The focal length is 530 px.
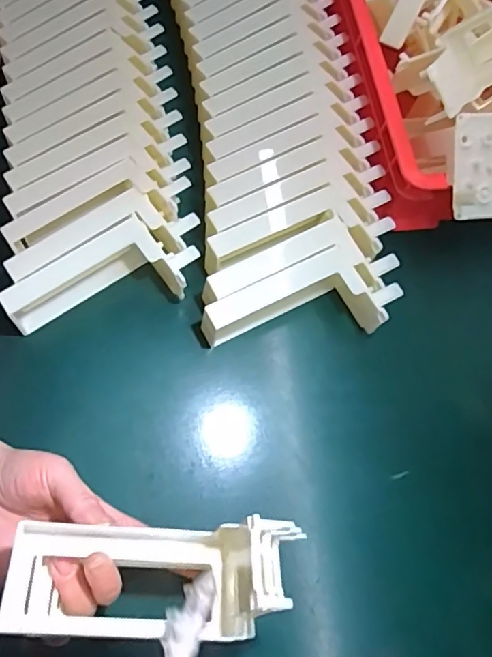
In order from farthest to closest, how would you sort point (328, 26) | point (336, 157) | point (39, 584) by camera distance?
point (328, 26) → point (336, 157) → point (39, 584)

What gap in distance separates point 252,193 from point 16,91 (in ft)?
0.75

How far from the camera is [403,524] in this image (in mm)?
417

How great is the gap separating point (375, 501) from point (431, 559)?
51 mm

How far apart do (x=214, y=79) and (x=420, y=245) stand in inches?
9.41

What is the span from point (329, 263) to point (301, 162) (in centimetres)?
9.6

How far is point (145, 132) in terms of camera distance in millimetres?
433

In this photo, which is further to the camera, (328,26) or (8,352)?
(328,26)

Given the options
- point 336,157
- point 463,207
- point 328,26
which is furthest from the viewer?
point 328,26

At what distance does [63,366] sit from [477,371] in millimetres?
338

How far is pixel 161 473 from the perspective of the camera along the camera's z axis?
402 mm

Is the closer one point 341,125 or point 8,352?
point 8,352

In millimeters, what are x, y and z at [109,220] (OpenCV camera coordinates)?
(-108, -86, 404)

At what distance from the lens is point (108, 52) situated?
1.486ft

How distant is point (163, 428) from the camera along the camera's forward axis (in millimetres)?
415

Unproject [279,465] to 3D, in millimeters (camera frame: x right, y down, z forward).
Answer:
(24, 101, 417)

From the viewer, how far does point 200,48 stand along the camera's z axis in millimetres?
471

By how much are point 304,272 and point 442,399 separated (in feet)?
0.51

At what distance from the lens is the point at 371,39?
18.33 inches

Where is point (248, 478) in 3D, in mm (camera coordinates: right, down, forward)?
(0, 109, 409)

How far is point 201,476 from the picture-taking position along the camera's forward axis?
40.4 cm

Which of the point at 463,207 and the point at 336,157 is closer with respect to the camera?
the point at 463,207

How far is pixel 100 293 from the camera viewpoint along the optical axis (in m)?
0.43
